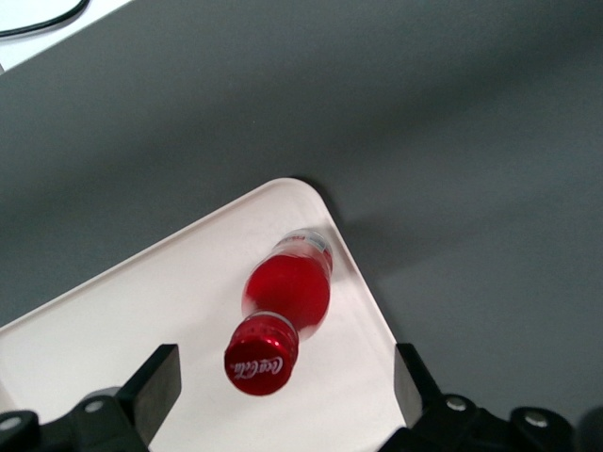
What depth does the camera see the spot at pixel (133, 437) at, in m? 0.077
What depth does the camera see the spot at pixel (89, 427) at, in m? 0.086
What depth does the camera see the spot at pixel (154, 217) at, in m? 0.320
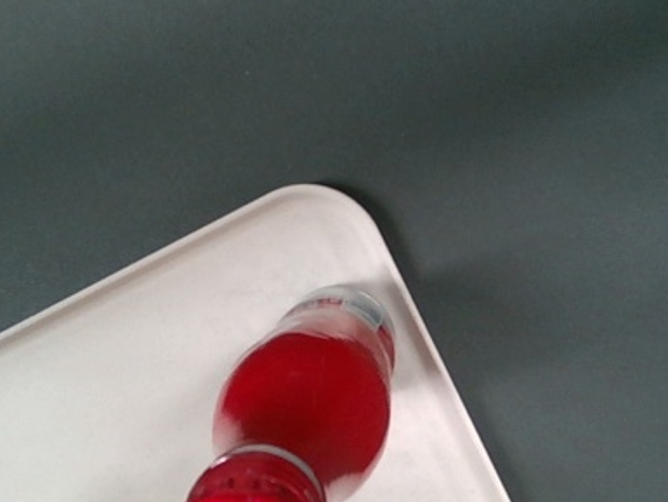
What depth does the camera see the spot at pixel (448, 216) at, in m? 0.294
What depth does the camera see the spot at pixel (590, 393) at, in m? 0.295
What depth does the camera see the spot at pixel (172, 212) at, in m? 0.301
